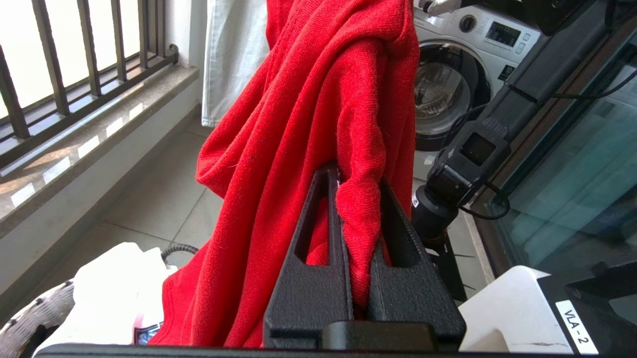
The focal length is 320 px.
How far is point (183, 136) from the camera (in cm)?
151.6
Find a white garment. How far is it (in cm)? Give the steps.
Pixel: (118, 307)
Opposite edges: (75, 288), (148, 326)
Size in the image = √((148 − 75)² + (326 − 288)²) = 82 px
Real size ≈ 13.9 cm
Distance from the camera = focal length × real size ÷ size in the image = 320 × 13.9 ÷ 82 = 54.2 cm
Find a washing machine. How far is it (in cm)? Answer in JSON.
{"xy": [476, 43], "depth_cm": 138.6}
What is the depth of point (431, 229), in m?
0.597
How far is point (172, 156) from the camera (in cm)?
139.0
